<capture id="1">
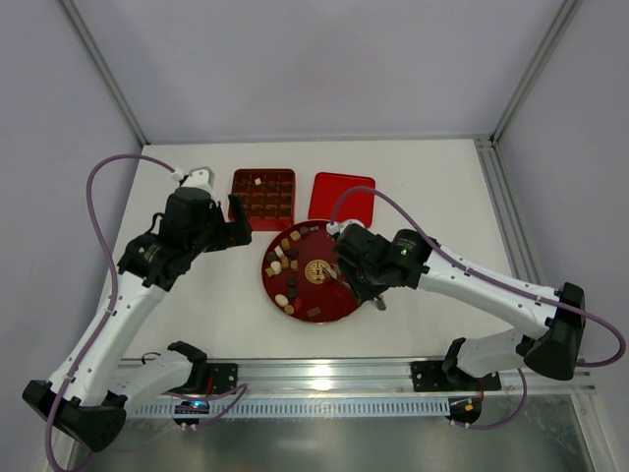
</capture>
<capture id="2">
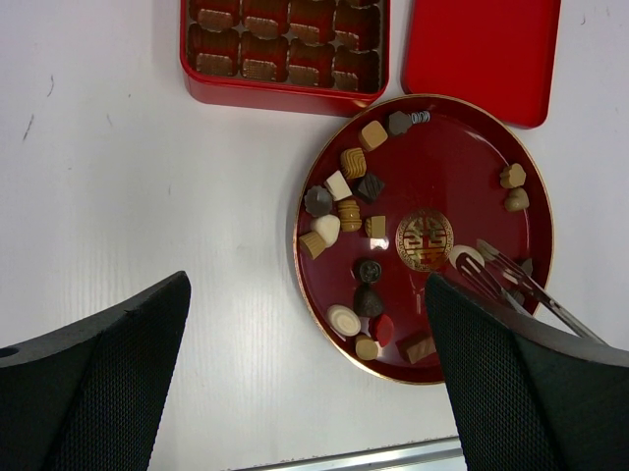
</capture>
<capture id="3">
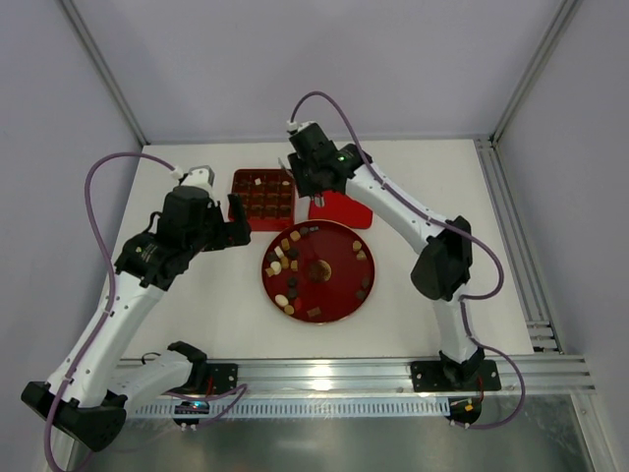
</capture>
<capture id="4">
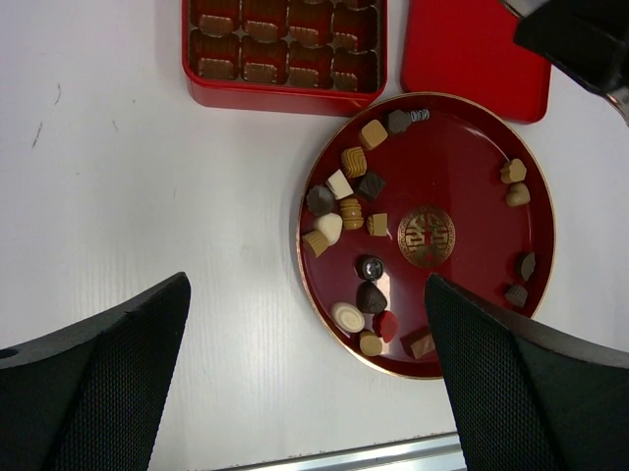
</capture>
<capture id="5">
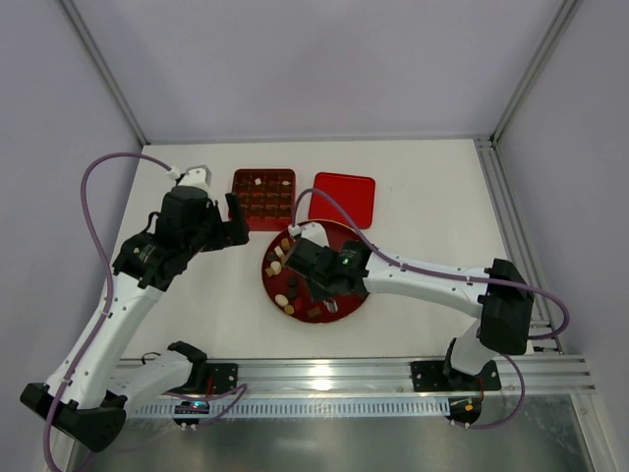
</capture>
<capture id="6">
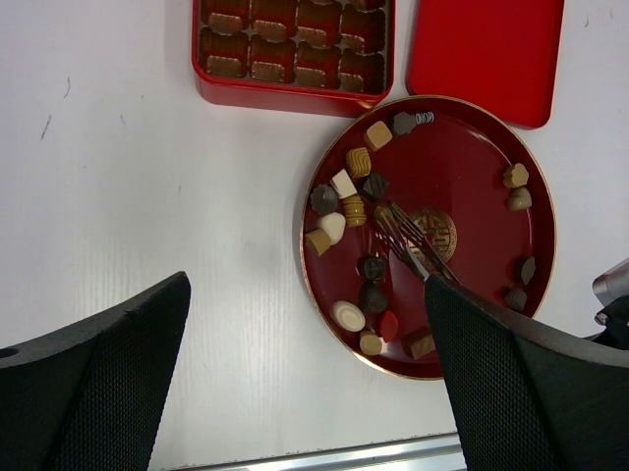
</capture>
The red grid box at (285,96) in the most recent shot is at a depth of 35.4 cm.
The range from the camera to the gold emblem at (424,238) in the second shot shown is 42.2 cm.
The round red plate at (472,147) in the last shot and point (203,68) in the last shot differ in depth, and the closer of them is point (203,68) in the last shot.
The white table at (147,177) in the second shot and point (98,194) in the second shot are 4.5 cm apart.
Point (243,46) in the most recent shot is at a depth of 37.3 cm.
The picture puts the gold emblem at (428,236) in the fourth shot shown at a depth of 42.7 cm.
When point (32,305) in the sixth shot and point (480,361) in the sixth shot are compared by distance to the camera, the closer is point (480,361) in the sixth shot.
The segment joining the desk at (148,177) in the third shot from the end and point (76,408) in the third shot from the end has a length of 32.0 cm.
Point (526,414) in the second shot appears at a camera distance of 8.2 cm.
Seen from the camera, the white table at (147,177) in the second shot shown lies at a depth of 35.6 cm.
